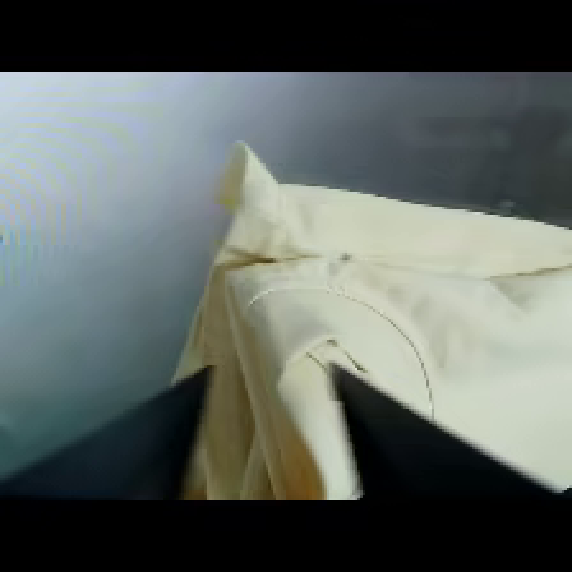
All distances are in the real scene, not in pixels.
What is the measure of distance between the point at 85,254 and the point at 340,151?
0.364ft

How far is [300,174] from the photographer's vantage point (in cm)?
24.3

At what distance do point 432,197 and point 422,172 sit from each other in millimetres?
16

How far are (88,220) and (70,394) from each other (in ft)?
0.209

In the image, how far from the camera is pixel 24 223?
19.5 centimetres

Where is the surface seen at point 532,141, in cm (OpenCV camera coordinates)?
(13.6, -7.9, 31.4)

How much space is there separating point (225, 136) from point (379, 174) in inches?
3.04

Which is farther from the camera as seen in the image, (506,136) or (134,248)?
(506,136)

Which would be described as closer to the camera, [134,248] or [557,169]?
[134,248]

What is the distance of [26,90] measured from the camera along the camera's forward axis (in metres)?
0.184

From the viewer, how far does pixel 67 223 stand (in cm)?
20.1

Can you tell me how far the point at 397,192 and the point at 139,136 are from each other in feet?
0.404

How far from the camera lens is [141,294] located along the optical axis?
0.221 metres

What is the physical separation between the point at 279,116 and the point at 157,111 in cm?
4.9

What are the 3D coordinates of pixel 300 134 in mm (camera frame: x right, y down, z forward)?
(13, -63, 238)

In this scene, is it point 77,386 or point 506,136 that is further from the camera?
point 506,136

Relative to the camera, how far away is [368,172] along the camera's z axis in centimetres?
26.2

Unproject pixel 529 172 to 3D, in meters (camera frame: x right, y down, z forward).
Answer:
(0.138, -0.065, 0.321)

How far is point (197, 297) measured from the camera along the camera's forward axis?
235 millimetres

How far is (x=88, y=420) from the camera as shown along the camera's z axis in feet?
0.745

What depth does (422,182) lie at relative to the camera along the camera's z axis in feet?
0.922
